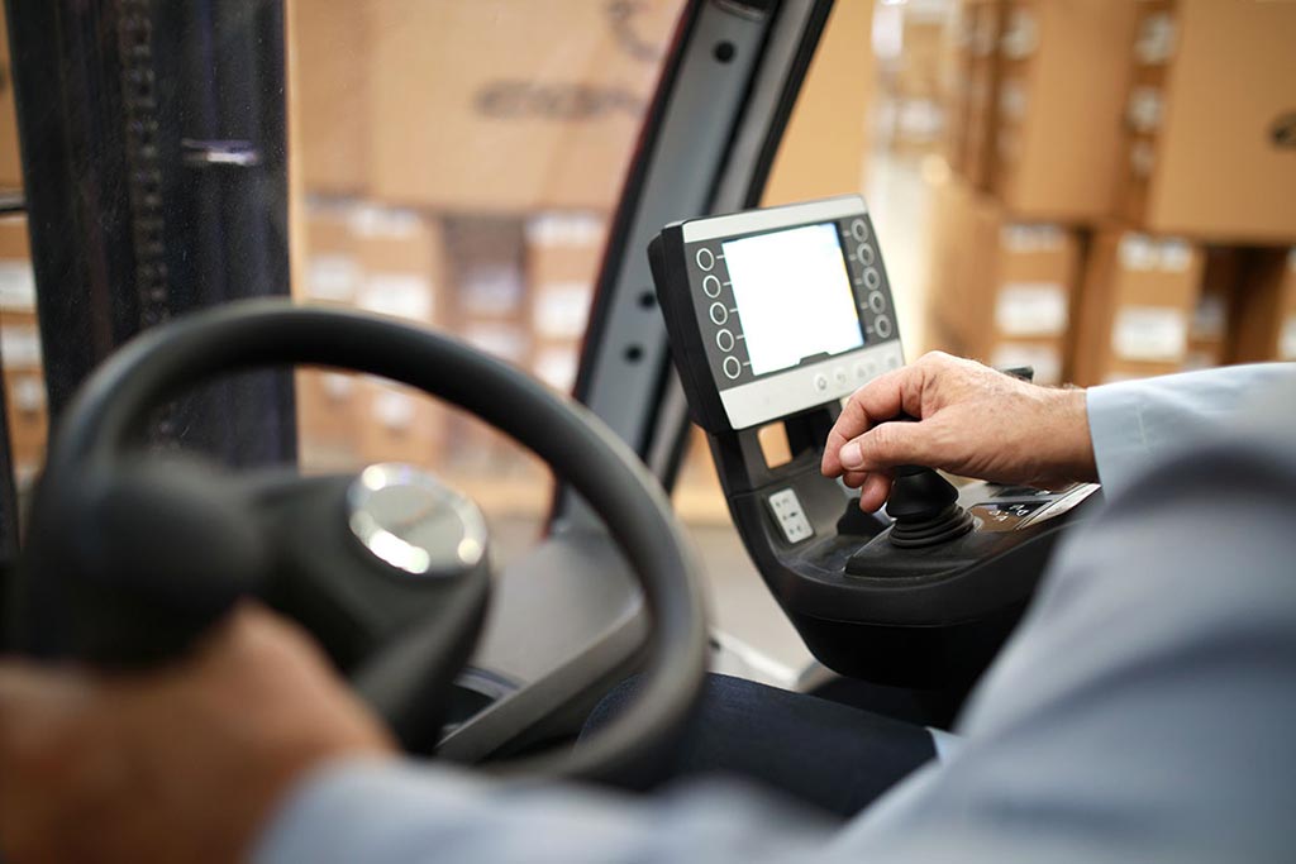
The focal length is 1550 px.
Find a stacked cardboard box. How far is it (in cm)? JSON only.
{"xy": [384, 287], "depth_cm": 219.6}
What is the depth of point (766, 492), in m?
1.16
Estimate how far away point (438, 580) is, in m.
0.76
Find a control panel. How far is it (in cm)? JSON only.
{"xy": [804, 523], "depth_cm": 116.3}
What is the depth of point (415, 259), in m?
2.18
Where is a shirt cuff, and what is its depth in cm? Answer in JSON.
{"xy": [1118, 432], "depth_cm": 99.9}
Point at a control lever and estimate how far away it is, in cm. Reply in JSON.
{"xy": [924, 506], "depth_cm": 107.1}
